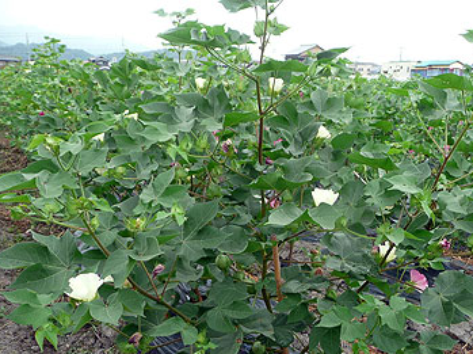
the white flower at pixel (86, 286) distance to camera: 1.10 metres
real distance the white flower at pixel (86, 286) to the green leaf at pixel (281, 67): 0.57 metres
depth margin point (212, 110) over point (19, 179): 0.24 metres
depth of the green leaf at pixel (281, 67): 1.22 metres
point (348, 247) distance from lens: 1.30 metres
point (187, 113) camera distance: 1.29 metres
